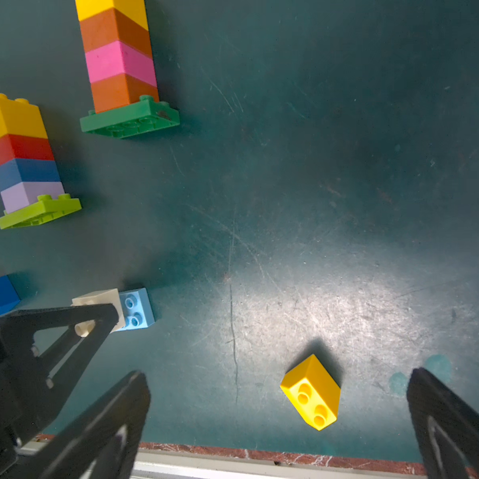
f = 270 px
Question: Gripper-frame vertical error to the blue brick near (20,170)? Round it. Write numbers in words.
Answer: up by three centimetres

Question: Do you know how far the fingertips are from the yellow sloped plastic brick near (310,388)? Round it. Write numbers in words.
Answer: ten centimetres

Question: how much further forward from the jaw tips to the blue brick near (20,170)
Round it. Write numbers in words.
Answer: sixteen centimetres

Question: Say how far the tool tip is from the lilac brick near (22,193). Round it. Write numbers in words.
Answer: twenty-six centimetres

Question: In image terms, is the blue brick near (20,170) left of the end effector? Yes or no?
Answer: yes

